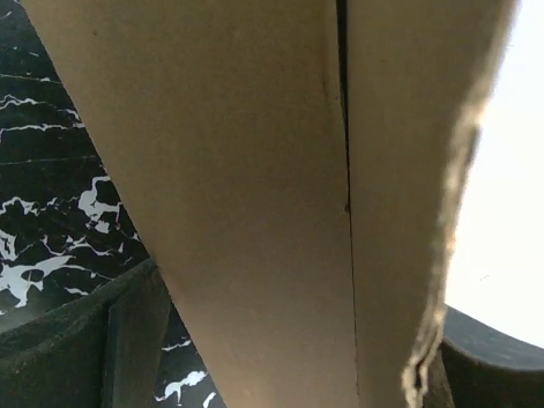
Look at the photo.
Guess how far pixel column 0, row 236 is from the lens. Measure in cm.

About 21.2 cm

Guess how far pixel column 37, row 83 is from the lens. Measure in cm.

About 22.8 cm

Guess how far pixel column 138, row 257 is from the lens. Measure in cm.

About 25.9 cm

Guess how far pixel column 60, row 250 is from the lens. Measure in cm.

About 23.0 cm

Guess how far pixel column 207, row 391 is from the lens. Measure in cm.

About 28.6 cm

